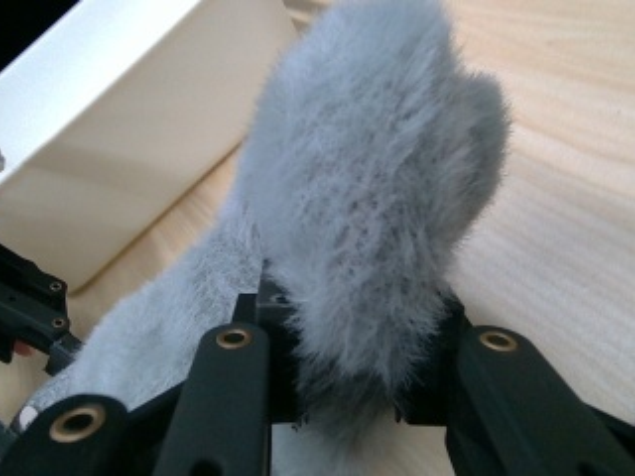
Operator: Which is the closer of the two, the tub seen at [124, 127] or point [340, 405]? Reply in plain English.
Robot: Point [340, 405] is nearer the lens.
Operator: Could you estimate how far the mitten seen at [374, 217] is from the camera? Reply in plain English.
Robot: I'd say 0.070 m.
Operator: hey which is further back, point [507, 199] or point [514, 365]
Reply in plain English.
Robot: Point [507, 199].
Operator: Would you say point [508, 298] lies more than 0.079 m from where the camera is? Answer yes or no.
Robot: Yes.
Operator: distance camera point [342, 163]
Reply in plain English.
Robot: Approximately 0.071 m.
